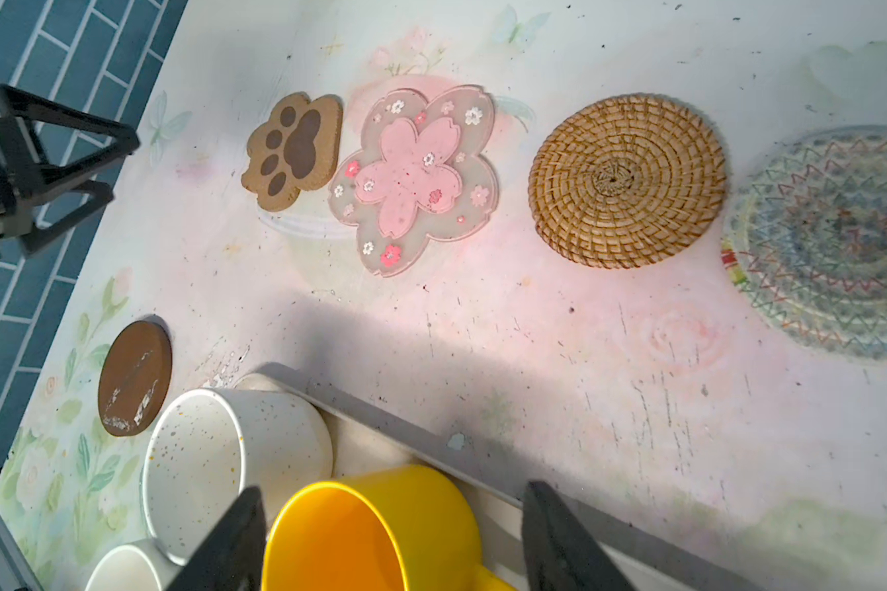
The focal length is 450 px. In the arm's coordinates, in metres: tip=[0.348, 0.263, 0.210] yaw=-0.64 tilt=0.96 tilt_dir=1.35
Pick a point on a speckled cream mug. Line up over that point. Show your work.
Speckled cream mug: at (273, 445)
Spot straight below the gripper: (560, 464)
Error right in the image ≈ -0.148 m
Error up in the image ≈ 0.007 m
Image right, in the arm's axes = (cos(yaw), sin(yaw)) = (cos(-0.64), sin(-0.64)) = (0.802, -0.597)
Image up, in the arm's axes = (-sin(yaw), cos(yaw)) = (0.597, 0.802)
Move = error right · image right + error up · image up = -0.148 · (0.802, -0.597) + 0.007 · (0.597, 0.802) = (-0.115, 0.094) m
Target = tip + move = (0.348, 0.263) + (-0.115, 0.094) = (0.233, 0.357) m
Distance to move = √((-0.115)² + 0.094²) = 0.149 m
Lined up before the move (within 0.02 m)? 0.149 ≥ 0.02, so no
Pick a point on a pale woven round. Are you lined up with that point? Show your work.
Pale woven round: at (626, 187)
Spot straight below the gripper: (560, 464)
Error right in the image ≈ 0.059 m
Error up in the image ≈ 0.147 m
Image right, in the arm's axes = (cos(yaw), sin(yaw)) = (cos(-0.64), sin(-0.64)) = (0.802, -0.597)
Image up, in the arm's axes = (-sin(yaw), cos(yaw)) = (0.597, 0.802)
Move = error right · image right + error up · image up = 0.059 · (0.802, -0.597) + 0.147 · (0.597, 0.802) = (0.135, 0.083) m
Target = tip + move = (0.348, 0.263) + (0.135, 0.083) = (0.483, 0.346) m
Distance to move = √(0.135² + 0.083²) = 0.158 m
Lined up (within 0.02 m)? 0.158 ≥ 0.02, so no
